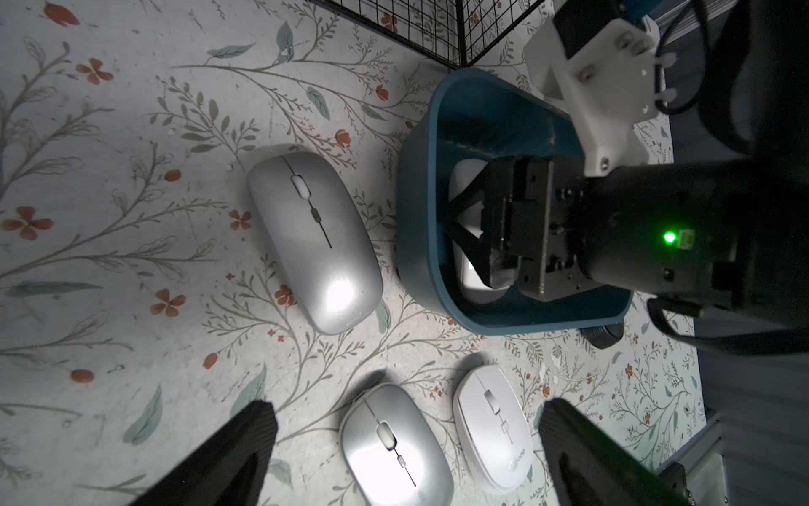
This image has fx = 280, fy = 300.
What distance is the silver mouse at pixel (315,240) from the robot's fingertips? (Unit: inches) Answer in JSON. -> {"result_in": 4.1}
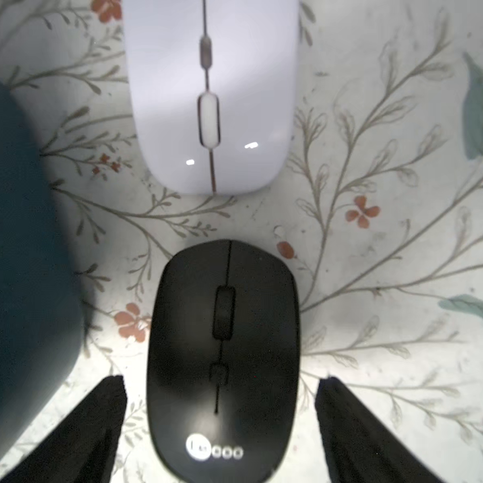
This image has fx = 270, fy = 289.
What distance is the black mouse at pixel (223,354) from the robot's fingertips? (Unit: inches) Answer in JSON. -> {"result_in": 0.4}
